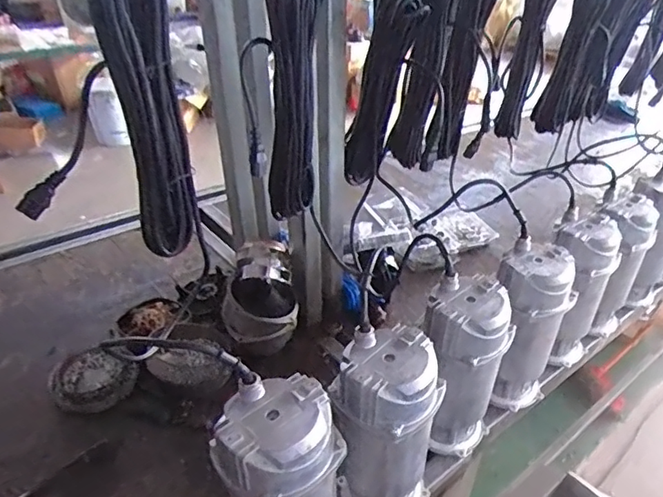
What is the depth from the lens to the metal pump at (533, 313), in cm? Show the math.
Opposite edges: (528, 237), (519, 409)
True span across the line of sight ≈ 30.3 cm
Span in pixels = √((528 − 519)² + (409 − 237)²) = 172 px
Focal length ≈ 520 px
Distance = focal length × true span / span in pixels = 520 × 30.3 / 172 = 91.6 cm
